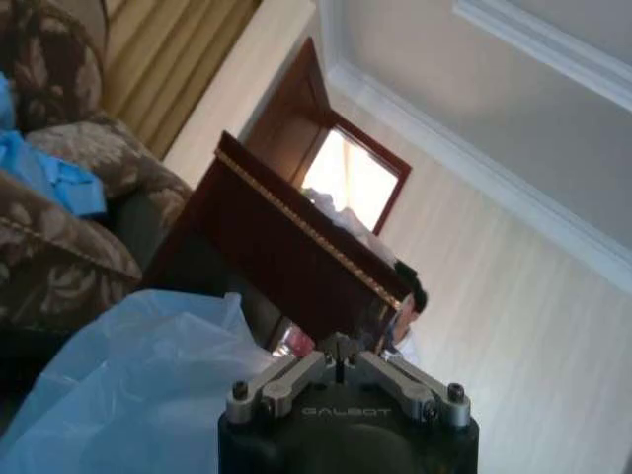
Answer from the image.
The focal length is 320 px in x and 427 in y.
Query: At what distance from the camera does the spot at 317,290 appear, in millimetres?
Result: The estimated depth of the spot at 317,290 from the camera is 620 mm.
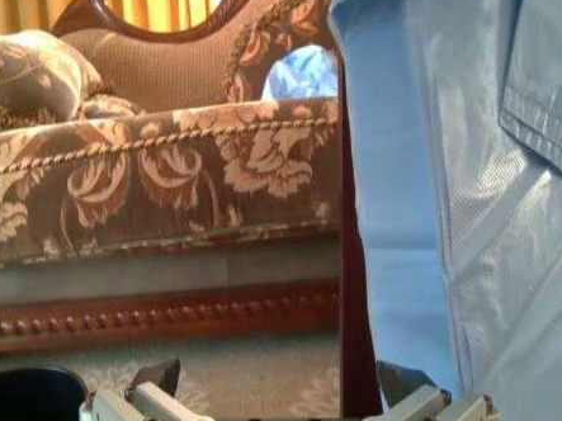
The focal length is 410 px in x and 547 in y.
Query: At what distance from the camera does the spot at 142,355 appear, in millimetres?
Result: The estimated depth of the spot at 142,355 from the camera is 1001 mm.
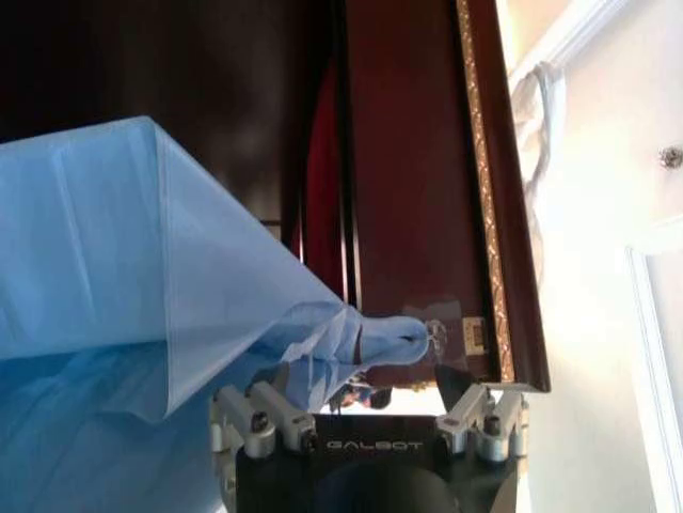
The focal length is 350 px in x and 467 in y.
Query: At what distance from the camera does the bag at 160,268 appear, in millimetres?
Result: The estimated depth of the bag at 160,268 from the camera is 225 mm.
